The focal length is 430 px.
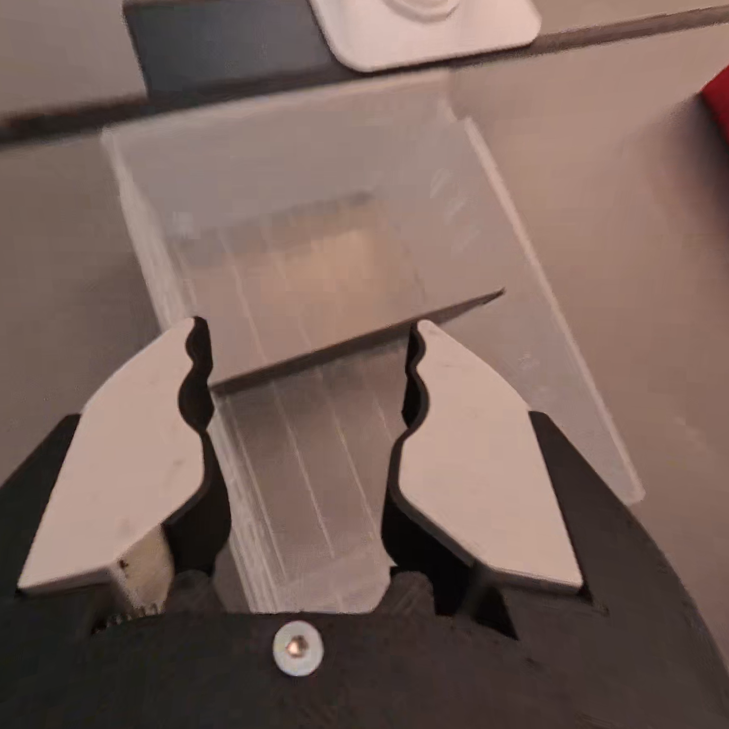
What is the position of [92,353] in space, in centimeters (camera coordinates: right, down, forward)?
(-19.0, -0.7, 27.1)

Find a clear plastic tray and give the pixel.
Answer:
(353,227)

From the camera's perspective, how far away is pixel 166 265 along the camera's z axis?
25.9cm

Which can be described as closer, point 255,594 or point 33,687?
point 33,687

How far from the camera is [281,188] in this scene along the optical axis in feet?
1.008

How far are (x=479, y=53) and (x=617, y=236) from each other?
0.220 meters

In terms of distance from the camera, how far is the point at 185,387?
0.305ft

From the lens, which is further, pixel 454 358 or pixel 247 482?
pixel 247 482

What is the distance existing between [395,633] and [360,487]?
10.40 inches

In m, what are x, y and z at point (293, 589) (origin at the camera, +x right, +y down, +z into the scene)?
(-0.051, 0.150, 0.285)

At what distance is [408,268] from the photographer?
1.172ft

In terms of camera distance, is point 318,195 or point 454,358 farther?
point 318,195

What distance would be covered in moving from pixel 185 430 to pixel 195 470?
0.036 feet

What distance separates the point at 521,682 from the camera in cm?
5.1

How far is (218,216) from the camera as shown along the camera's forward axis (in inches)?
12.01

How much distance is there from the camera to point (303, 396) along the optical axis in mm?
311

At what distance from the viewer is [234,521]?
20.5 cm

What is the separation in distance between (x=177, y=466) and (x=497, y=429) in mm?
62
